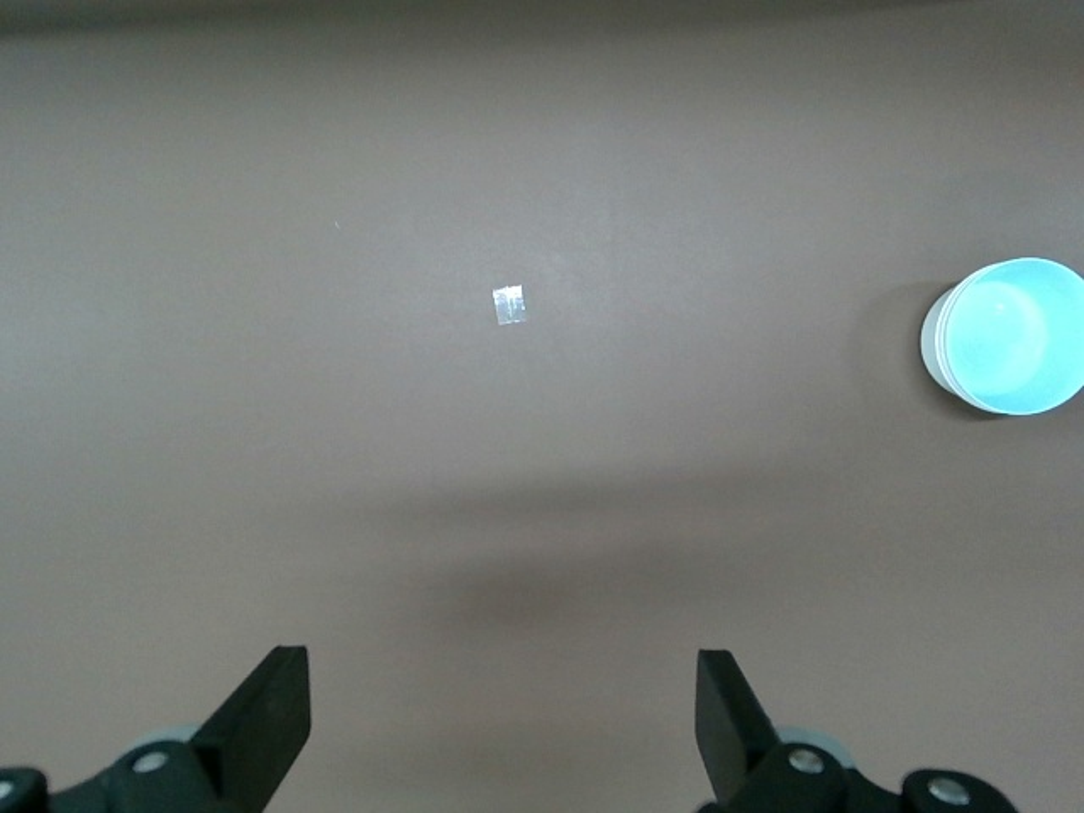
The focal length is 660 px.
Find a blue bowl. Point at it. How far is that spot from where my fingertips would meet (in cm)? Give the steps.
Where the fingertips would meet: pixel (506, 662), depth: about 16.4 cm
Blue bowl: pixel (1012, 337), depth: about 54.1 cm
Ahead = object depth - fingertip depth = 54.1 - 16.4 = 37.7 cm
Right of the fingertips: about 39.7 cm
Down from the fingertips: about -12.5 cm
Distance = sqrt(ahead^2 + right^2 + down^2) = sqrt(37.7^2 + 39.7^2 + (-12.5)^2) = 56.2 cm
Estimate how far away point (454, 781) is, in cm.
58.8
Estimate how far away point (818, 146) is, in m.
0.542
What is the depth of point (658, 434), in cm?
56.3
